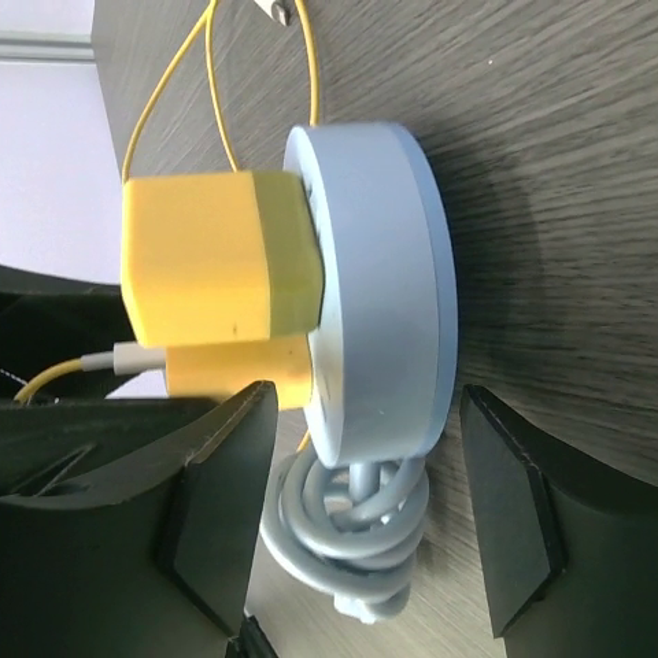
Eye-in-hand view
1. Depth to the yellow plug block located at (220,252), please. No need to be exact. Tell me briefly.
Looks like 122 millimeters.
2. To pick up the yellow plug block located at (220,252), how wide is it across? No need to be exact. Tell me briefly.
Around 44 millimeters, I'd say.
